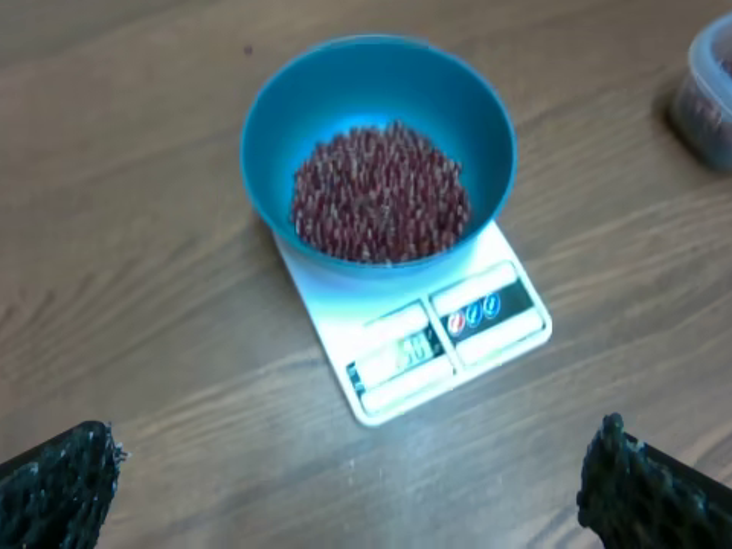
[INFO] the white scale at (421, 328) left-right relation to gripper: Right
[INFO] fingertip-to-blue bowl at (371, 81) lateral offset: 1 cm to the right
[INFO] forward gripper travel left to the white scale: 22 cm
[INFO] the blue bowl ahead of fingertips along the gripper's pointing direction: 31 cm
